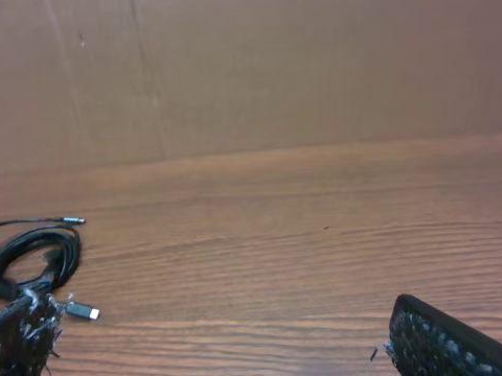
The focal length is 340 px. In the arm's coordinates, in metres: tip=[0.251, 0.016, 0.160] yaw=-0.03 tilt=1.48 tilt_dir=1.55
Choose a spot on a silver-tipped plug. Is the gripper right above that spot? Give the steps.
Silver-tipped plug: pixel (84, 311)
Where the gripper would land: below the image
Gap right in the image ≈ -0.162 m
Gap up in the image ≈ 0.159 m
Image right, in the arm's axes = (cos(yaw), sin(yaw)) = (cos(-0.03), sin(-0.03)) = (1.000, -0.030)
Image up, in the arm's axes = (-sin(yaw), cos(yaw)) = (0.030, 1.000)
Move = gap right × image right + gap up × image up = -0.162 × (1.000, -0.030) + 0.159 × (0.030, 1.000) = (-0.157, 0.164) m
Goal = tip + move = (0.251, 0.016) + (-0.157, 0.164) = (0.094, 0.180) m
Length of the move = √((-0.157)² + 0.164²) = 0.227 m
Lined up (within 0.02 m)? 0.227 ≥ 0.02, so no
